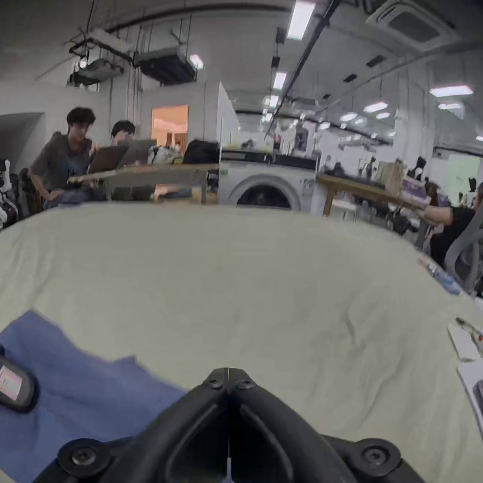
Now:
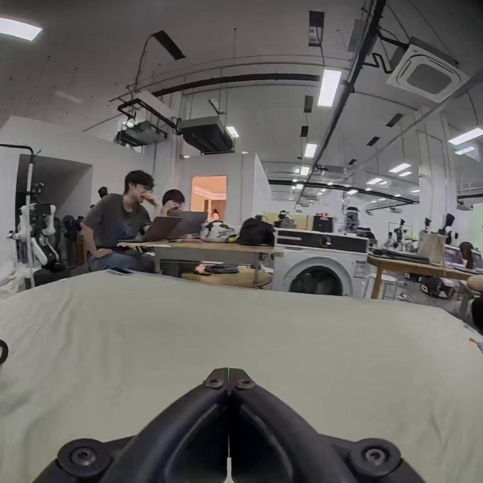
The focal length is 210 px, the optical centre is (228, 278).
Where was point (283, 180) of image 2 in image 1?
[251, 111]
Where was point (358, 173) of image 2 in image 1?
[332, 108]
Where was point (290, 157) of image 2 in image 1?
[258, 87]
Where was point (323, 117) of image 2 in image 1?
[294, 49]
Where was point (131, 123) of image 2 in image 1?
[84, 63]
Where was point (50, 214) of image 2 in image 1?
[6, 169]
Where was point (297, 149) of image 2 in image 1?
[267, 80]
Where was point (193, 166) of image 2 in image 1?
[152, 98]
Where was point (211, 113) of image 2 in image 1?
[171, 43]
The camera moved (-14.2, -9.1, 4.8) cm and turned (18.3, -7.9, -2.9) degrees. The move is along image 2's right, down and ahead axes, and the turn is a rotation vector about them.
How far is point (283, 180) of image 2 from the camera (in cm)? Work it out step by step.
In image 1: (251, 111)
Lens distortion: too large to triangulate
Estimated depth ≈ 760.0 cm
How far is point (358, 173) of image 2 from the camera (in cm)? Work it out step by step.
In image 1: (332, 108)
Lens distortion: too large to triangulate
Estimated depth ≈ 664.1 cm
